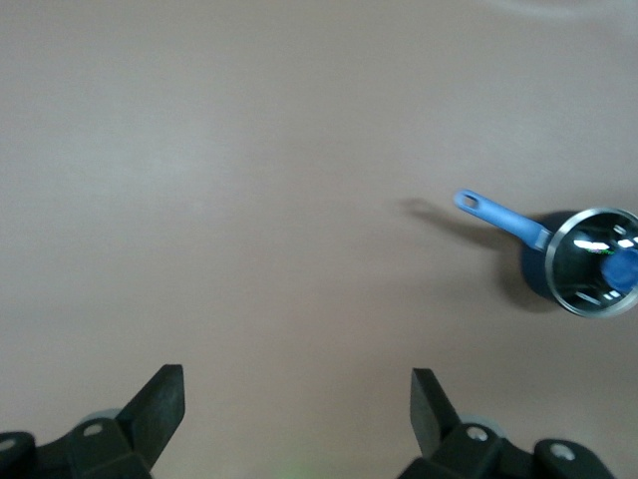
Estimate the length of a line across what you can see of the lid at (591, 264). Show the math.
Physical size ≈ 16.7 cm
Edge pixels: (591, 209), (591, 316)
Apparent size = 316 − 209 = 107 px
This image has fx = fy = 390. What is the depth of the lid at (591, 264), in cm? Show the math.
Distance from the camera = focal length × physical size / apparent size = 390 × 16.7 / 107 = 60.9 cm
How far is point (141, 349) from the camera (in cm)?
65.0
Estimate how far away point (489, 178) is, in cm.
64.7
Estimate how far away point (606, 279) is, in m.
0.543
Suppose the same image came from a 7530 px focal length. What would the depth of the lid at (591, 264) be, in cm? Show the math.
Distance from the camera = focal length × physical size / apparent size = 7530 × 16.7 / 107 = 1175.2 cm
